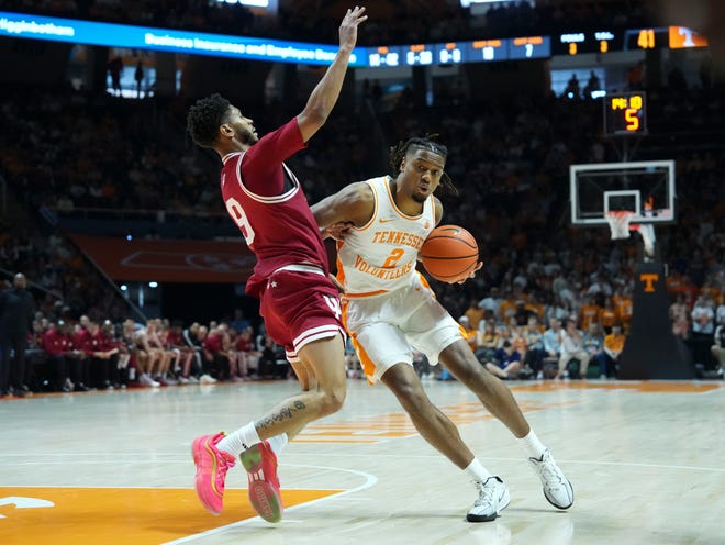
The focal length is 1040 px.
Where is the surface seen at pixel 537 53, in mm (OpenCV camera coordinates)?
(4699, -5877, 27906)

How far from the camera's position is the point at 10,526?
4.62 meters

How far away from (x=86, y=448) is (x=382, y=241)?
400 centimetres

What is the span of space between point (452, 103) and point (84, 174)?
11.3m

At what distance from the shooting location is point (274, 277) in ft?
15.8

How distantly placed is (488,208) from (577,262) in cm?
423

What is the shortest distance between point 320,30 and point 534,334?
13330 mm

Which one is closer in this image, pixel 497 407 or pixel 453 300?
pixel 497 407

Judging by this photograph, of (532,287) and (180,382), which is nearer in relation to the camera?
(180,382)

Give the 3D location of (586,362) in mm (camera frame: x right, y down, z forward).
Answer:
(4028, 1613, 18750)

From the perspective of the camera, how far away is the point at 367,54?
96.1 feet

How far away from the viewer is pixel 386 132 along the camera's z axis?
100 ft

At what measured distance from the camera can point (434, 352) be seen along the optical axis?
533 cm

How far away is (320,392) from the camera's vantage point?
186 inches

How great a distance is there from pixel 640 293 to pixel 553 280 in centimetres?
530

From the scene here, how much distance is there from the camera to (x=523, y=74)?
3178cm

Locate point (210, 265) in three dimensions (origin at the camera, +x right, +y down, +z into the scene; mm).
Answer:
(-3566, -167, 24391)

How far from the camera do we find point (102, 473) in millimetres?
6637

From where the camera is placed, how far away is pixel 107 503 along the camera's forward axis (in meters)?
5.32

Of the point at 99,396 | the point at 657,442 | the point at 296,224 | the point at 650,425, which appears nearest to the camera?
the point at 296,224

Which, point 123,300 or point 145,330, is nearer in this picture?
point 145,330

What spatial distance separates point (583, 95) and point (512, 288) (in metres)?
9.18

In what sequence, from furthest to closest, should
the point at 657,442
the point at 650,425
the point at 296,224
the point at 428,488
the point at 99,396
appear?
the point at 99,396, the point at 650,425, the point at 657,442, the point at 428,488, the point at 296,224
